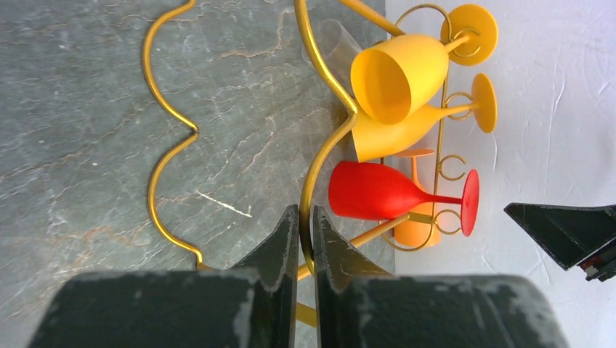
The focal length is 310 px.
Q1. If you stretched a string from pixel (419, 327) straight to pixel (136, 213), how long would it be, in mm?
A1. 235

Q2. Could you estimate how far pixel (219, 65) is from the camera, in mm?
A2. 268

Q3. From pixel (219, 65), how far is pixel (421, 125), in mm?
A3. 248

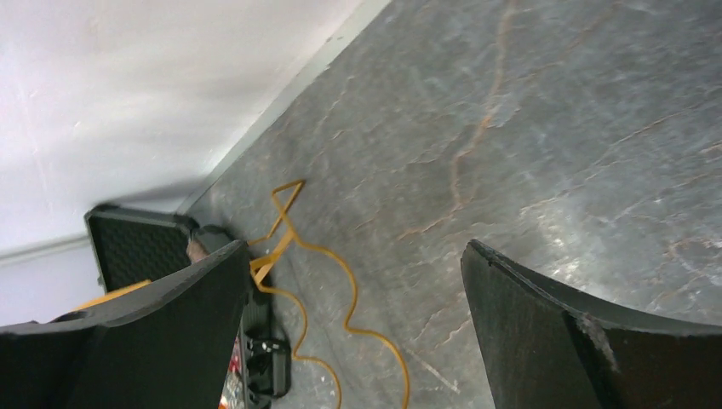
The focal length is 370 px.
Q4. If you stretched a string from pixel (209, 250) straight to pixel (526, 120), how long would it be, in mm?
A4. 541

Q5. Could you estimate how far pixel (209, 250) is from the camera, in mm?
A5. 617

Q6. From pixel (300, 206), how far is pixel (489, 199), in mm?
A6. 260

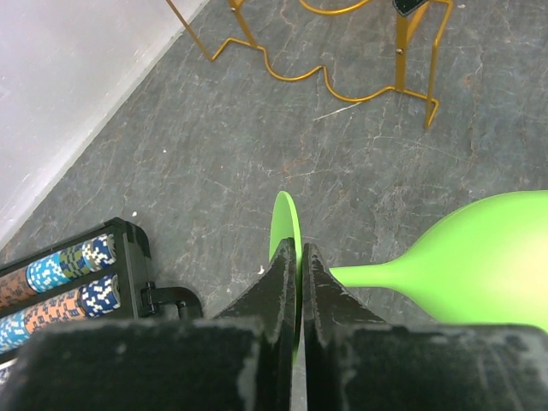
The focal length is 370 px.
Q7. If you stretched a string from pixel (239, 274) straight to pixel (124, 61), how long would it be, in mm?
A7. 397

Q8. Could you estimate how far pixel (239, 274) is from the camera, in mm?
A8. 452

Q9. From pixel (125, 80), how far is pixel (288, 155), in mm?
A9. 317

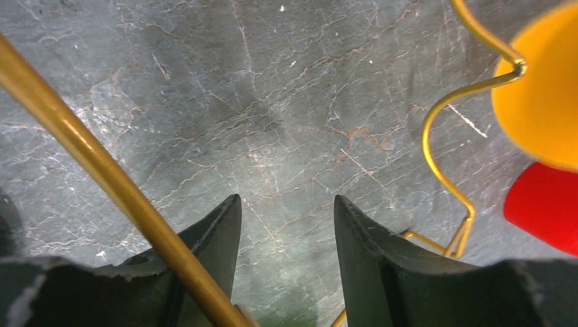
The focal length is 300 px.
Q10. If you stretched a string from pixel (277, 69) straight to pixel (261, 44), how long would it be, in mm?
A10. 15

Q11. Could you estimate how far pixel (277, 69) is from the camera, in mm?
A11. 158

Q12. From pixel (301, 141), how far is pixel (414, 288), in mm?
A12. 136

